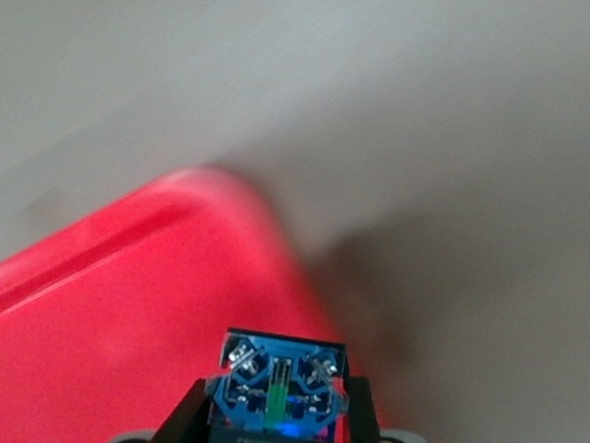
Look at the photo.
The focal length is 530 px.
Query: Which is the far one, the red tray located at (77,324) or point (235,332)?
Result: The red tray located at (77,324), by depth.
Query: What's the depth to point (199,272)? No need to be exact.
Result: 286 mm from the camera.
Query: Range to point (371,150)? No need to be exact.
Result: It's about 266 mm away.
Query: What's the distance to point (373,350) from the camera position? No need to be exact.
Result: It's roughly 291 mm from the lens.
Query: Length of the straight line joining point (371,150) and the red tray located at (77,324)? No need to be exact.
Result: Just about 192 mm.
